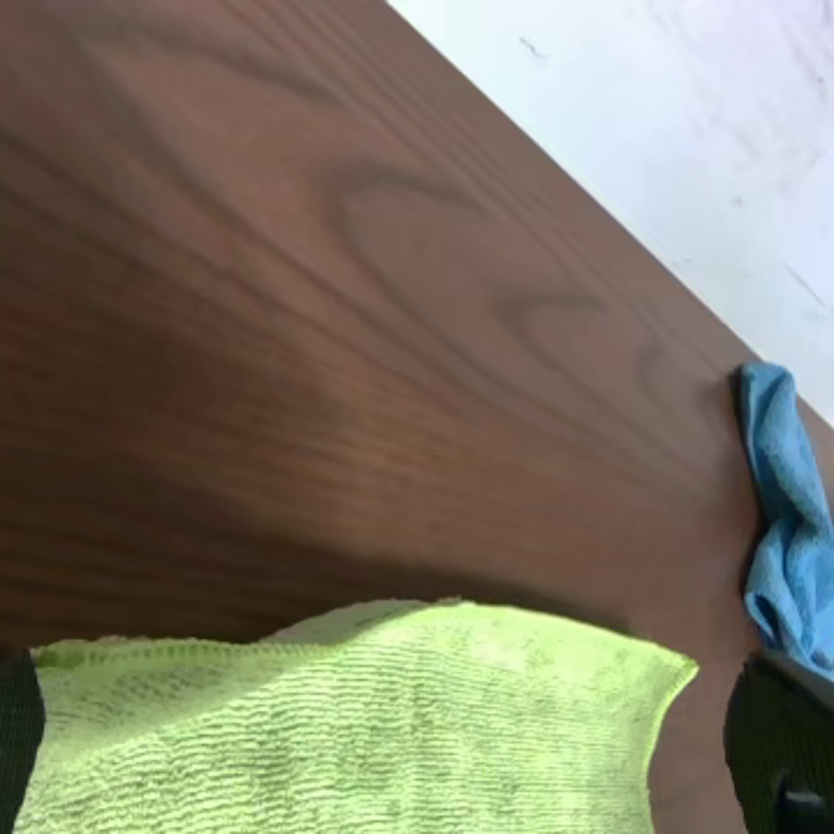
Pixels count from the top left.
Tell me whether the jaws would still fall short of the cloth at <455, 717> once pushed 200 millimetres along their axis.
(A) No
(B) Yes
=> (A) No
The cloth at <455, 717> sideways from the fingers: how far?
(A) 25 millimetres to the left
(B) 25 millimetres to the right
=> (B) 25 millimetres to the right
